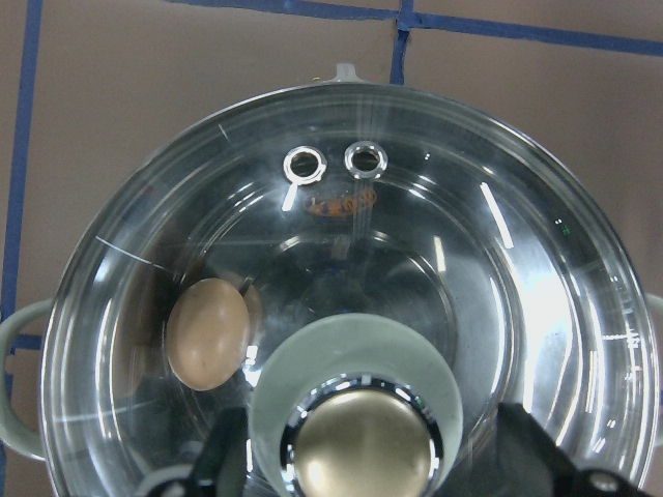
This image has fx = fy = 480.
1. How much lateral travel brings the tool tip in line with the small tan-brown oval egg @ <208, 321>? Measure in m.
My estimate is 0.08 m to the left.
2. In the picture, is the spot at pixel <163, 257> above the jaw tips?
Yes.
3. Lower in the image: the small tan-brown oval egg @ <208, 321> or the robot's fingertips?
The robot's fingertips are lower in the image.
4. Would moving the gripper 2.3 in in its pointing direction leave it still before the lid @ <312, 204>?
yes
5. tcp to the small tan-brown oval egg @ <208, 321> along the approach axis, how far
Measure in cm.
Approximately 9 cm.
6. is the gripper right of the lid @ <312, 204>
yes
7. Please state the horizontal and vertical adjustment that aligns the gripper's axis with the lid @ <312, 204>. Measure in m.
Move 0.02 m to the left and 0.07 m up.
